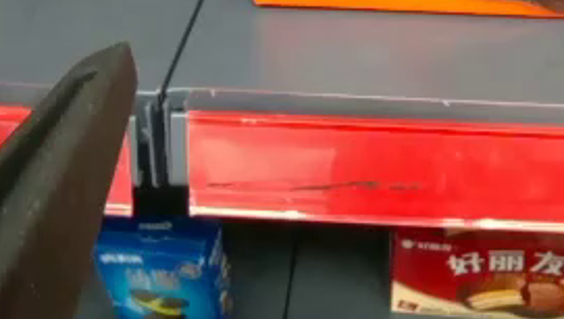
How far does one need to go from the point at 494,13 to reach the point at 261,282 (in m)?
0.42

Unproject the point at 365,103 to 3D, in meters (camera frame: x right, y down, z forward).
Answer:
(0.030, -0.020, 0.241)

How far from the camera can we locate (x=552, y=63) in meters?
0.25

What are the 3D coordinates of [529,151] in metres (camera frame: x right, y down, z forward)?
(0.088, -0.003, 0.235)

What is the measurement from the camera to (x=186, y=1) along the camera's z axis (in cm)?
29.5

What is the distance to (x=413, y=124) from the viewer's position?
0.24 metres

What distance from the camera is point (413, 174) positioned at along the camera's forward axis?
24.5 cm

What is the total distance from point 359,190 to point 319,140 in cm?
2.4

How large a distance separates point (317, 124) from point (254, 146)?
25 mm

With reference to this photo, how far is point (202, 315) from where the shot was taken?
0.57 metres

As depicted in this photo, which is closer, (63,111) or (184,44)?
(63,111)

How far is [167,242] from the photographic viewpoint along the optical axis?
1.752ft

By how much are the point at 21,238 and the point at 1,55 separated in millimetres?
212

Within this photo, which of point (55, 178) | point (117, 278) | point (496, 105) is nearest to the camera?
point (55, 178)

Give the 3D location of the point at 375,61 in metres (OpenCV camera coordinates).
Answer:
(0.036, -0.037, 0.255)

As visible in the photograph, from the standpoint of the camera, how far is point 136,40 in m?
0.28

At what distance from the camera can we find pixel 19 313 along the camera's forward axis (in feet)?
0.27

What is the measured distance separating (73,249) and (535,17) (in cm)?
22.9

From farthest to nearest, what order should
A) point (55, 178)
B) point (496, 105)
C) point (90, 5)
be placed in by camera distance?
point (90, 5) → point (496, 105) → point (55, 178)

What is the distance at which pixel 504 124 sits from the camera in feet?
0.78

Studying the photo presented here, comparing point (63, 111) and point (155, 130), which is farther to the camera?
point (155, 130)

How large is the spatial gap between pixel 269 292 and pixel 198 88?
407 mm

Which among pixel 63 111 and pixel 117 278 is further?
pixel 117 278
